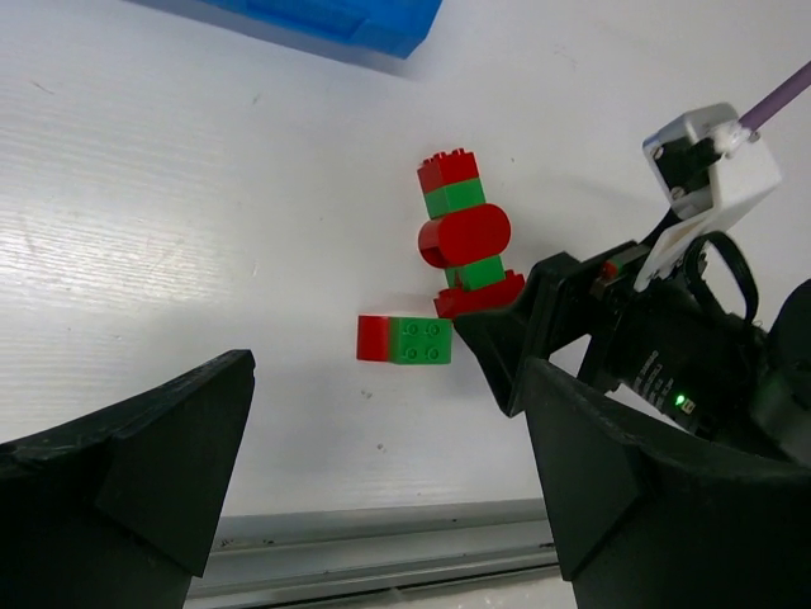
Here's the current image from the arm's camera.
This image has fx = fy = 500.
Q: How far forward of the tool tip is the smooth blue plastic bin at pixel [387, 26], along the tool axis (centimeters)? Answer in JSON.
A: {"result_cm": 24.7}
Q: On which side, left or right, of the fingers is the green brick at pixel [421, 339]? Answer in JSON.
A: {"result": "right"}
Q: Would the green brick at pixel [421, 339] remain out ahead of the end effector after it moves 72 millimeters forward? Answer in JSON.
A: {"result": true}
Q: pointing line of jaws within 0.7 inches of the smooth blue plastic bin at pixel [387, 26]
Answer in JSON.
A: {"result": true}
